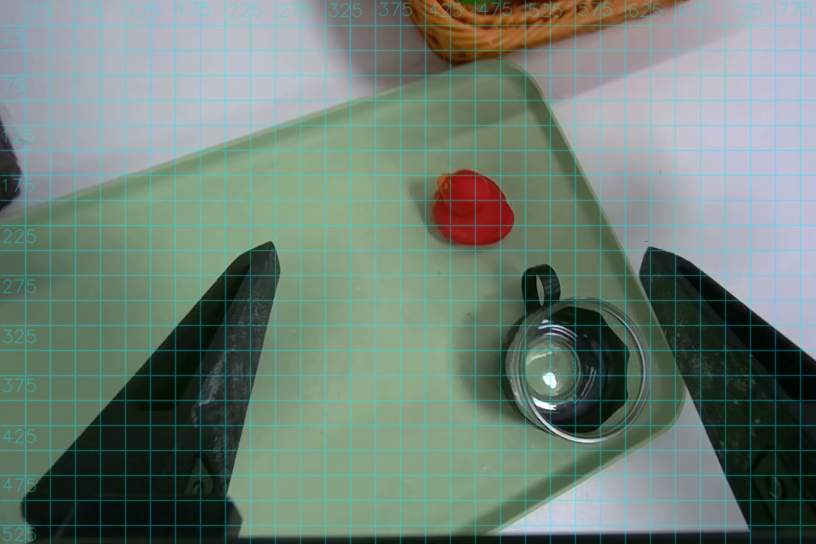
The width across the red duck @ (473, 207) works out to 4.8 centimetres.
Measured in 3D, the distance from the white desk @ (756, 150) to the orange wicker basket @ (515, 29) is 23.7 centimetres.
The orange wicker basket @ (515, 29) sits 25.5 centimetres from the camera.
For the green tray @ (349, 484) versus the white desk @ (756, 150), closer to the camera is the green tray.
